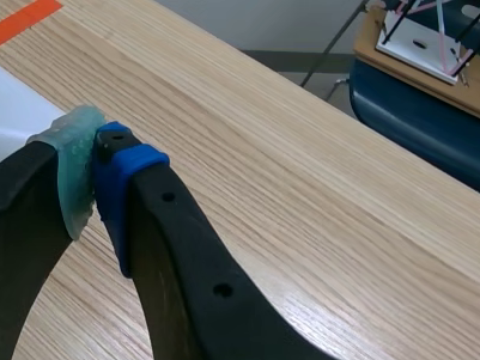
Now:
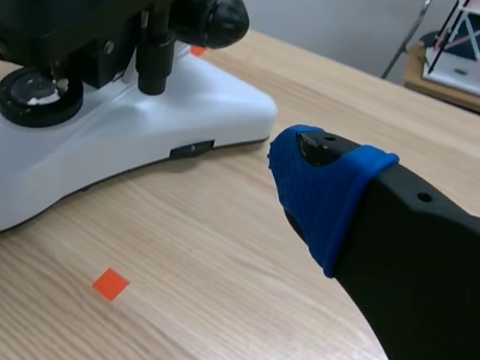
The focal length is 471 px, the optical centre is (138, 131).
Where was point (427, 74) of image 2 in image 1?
[382, 45]
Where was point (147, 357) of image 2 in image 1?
out of view
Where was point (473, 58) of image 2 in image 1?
[436, 29]
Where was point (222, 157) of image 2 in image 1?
out of view
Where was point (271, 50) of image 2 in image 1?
[147, 24]
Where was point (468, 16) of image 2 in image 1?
out of view
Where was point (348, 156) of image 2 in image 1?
on the gripper
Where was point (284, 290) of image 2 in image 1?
out of view
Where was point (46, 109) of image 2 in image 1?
out of view
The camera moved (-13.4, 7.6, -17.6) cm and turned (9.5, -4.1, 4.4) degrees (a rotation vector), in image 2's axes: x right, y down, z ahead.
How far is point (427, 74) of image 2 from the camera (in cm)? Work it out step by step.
In image 1: (382, 45)
Lens distortion: too large to triangulate
Depth by eye ~ 115.5 cm
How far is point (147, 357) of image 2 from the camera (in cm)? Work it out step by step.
In image 1: out of view, so can't triangulate
Depth by eye ~ 30.1 cm
